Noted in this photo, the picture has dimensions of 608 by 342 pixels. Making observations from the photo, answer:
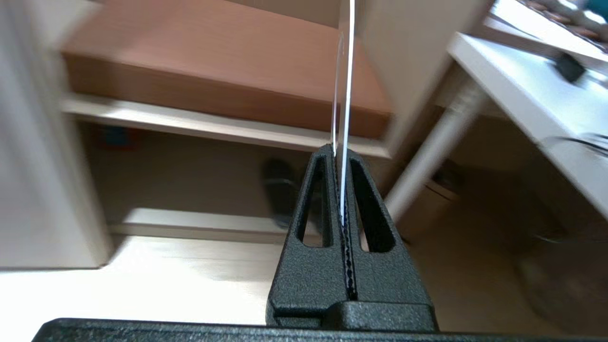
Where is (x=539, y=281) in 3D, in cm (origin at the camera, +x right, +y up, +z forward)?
(86.7, -40.7, 112.4)

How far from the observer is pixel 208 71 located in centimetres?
62.2

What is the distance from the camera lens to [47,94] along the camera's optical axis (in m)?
0.462

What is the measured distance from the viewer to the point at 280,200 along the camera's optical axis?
1.013m

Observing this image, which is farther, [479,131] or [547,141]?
[479,131]

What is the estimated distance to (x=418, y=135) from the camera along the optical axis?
700 millimetres

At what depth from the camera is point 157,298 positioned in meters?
0.791

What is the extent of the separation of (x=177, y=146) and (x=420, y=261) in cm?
96.4

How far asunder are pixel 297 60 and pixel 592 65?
0.594 meters

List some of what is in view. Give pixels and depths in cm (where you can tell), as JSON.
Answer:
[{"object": "sign", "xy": [346, 86]}, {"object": "cushioned bench", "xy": [214, 86], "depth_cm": 62.6}]

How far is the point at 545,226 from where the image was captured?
145.2 cm

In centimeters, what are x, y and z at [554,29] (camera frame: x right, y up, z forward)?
(56.6, 32.6, 68.9)

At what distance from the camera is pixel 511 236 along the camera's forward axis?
1.344 m

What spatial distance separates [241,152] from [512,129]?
1282 millimetres

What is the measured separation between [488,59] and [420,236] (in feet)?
2.802

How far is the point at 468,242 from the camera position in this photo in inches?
49.11

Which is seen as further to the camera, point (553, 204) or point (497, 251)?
point (553, 204)

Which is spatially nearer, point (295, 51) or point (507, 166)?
point (295, 51)
